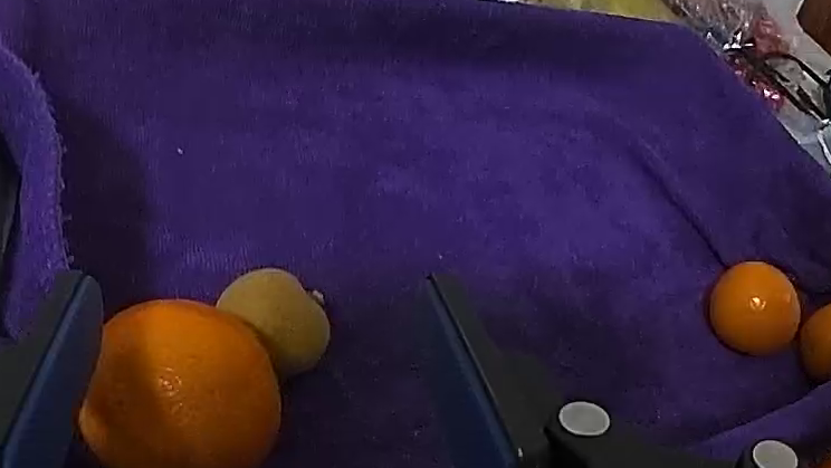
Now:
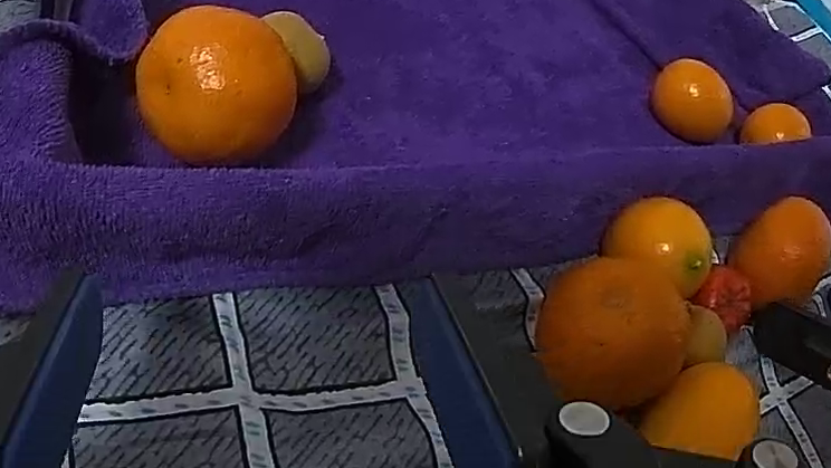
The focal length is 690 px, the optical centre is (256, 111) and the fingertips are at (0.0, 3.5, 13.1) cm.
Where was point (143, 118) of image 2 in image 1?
[83, 446]
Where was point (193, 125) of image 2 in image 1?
out of view
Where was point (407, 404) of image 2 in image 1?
out of view
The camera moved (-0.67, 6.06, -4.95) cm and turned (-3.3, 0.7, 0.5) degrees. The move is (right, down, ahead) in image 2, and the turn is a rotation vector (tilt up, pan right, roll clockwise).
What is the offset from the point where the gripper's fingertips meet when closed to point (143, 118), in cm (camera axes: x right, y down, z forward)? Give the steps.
Same point in image 1: (83, 446)
Lens distortion: too large to triangulate
Depth ~ 17.9 cm
Right of the camera = (x - centre x) * depth / focal length = (143 - 256) * 17.9 / 690 = -2.9 cm
Down from the camera = (y - centre y) * depth / focal length = (118 - 111) * 17.9 / 690 = 0.2 cm
From the fingertips = (right, down, depth) - fingertips = (-2.9, 0.2, 17.9) - (0.0, 3.5, 13.1) = (-2.9, -3.3, 4.8) cm
If I closed now, would that point be between the fingertips? no
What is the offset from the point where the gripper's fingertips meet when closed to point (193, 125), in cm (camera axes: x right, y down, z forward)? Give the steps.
Same point in image 1: out of view, so can't triangulate
Depth ~ 17.2 cm
Right of the camera = (x - centre x) * depth / focal length = (193 - 256) * 17.2 / 690 = -1.6 cm
Down from the camera = (y - centre y) * depth / focal length = (125 - 111) * 17.2 / 690 = 0.3 cm
From the fingertips = (right, down, depth) - fingertips = (-1.6, 0.3, 17.2) - (0.0, 3.5, 13.1) = (-1.6, -3.2, 4.1) cm
If I closed now, would that point be between the fingertips? no
